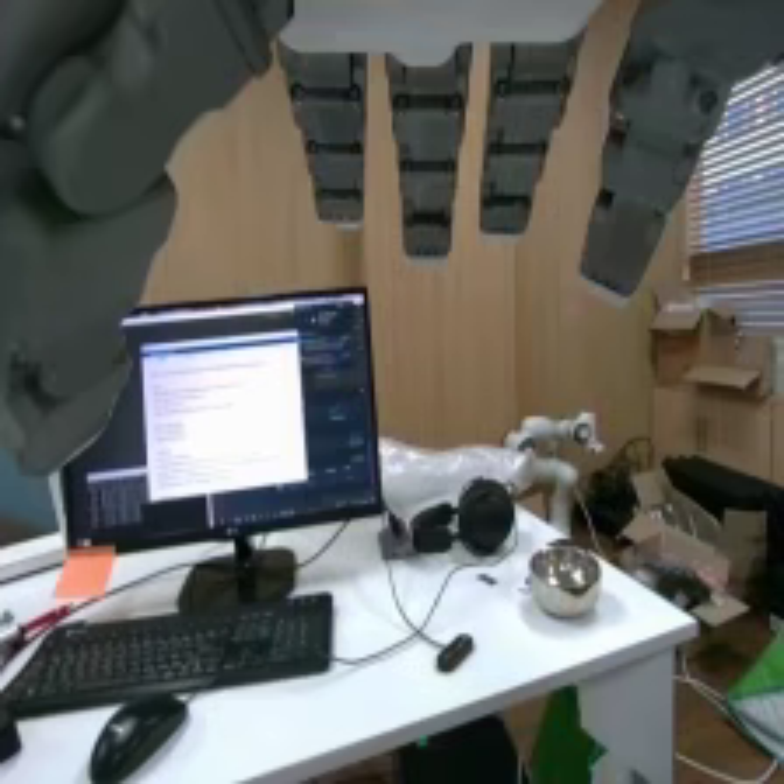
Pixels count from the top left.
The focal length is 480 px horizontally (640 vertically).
1. Estimate the glossy metal bowl's real width, not how big it looks in the image.
10.9 centimeters
2. Could you estimate how far the glossy metal bowl is from the camera?
74.6 centimeters
